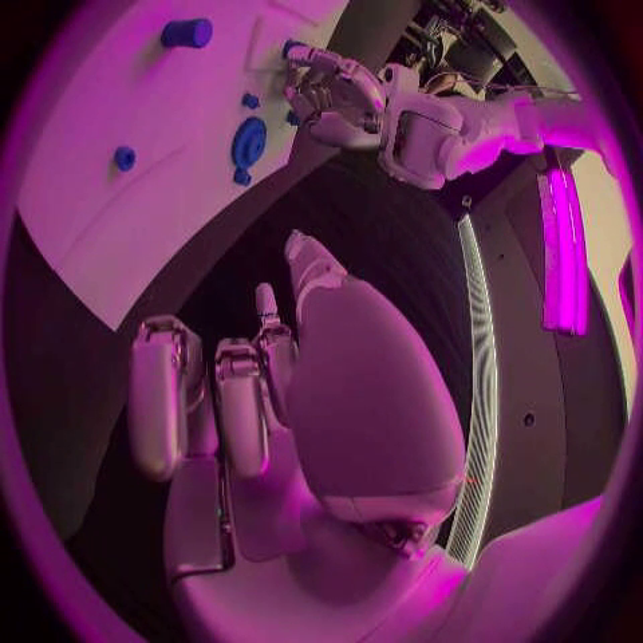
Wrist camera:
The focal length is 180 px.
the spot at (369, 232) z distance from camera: 1.15 m
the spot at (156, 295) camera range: 0.19 m
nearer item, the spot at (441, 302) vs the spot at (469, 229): The spot at (441, 302)
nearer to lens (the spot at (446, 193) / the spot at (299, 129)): The spot at (299, 129)
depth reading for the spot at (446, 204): 2.06 m
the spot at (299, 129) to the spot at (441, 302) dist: 1.36 m
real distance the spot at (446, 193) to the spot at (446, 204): 0.28 m
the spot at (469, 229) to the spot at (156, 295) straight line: 2.96 m
